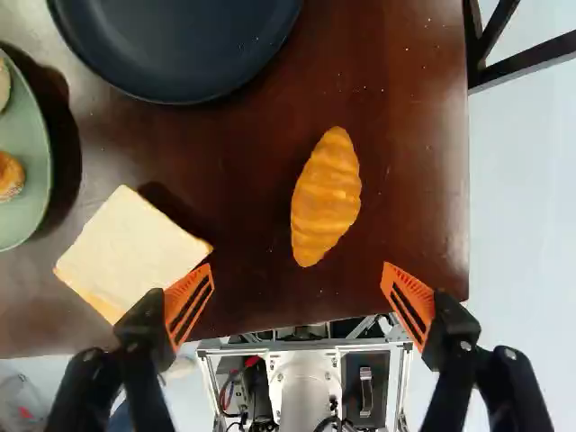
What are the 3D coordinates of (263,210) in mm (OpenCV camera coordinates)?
(-38, -18, 244)

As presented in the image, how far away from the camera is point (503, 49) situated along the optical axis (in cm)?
77.3

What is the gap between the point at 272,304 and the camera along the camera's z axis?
273 mm

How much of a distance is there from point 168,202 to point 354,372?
63.2 cm

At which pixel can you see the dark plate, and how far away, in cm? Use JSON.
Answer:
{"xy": [180, 46], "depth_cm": 20.1}

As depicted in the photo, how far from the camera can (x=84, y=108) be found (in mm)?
223

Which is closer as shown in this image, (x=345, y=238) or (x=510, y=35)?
(x=345, y=238)

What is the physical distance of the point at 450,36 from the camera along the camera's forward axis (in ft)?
0.637

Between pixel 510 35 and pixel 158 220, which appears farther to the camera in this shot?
pixel 510 35

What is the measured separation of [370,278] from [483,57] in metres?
0.481

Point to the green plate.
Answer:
(35, 171)

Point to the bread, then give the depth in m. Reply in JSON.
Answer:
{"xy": [131, 247], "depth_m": 0.225}

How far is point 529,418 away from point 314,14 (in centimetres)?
30.3

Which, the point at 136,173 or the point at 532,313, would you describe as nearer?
the point at 136,173

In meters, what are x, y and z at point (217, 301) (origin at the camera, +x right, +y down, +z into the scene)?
(-0.102, 0.097, 0.275)

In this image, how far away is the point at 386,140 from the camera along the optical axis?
22.0 centimetres

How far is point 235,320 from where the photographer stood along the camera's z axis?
0.923ft

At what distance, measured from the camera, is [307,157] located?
0.228 metres

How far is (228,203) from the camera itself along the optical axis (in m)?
0.243

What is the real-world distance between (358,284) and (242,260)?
145 millimetres
